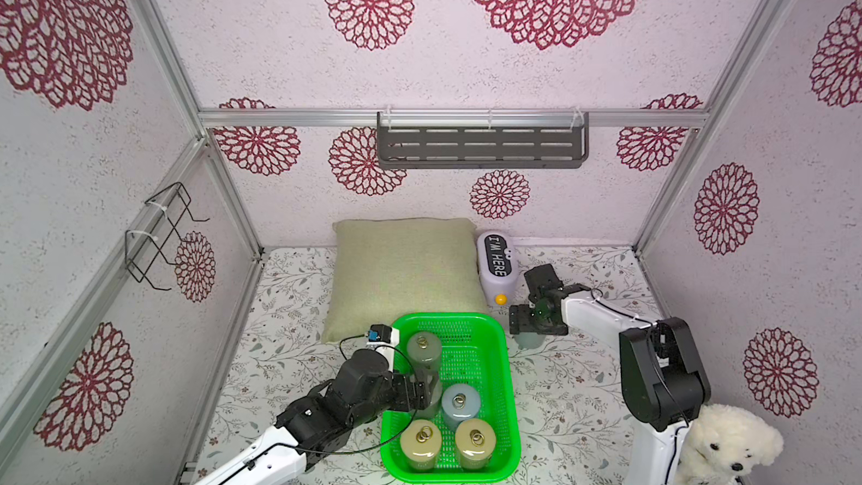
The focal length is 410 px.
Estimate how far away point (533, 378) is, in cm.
97.0
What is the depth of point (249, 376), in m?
0.972
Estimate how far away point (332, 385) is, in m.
0.585
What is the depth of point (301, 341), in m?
1.035
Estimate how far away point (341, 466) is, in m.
0.840
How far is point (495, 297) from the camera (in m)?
1.052
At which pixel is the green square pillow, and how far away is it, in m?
(423, 266), 1.019 m
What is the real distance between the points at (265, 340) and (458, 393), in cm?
52.4
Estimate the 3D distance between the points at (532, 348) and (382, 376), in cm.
53.8
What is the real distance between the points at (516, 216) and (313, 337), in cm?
67.4
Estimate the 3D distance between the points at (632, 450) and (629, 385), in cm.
13.6
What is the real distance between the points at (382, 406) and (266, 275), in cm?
70.0
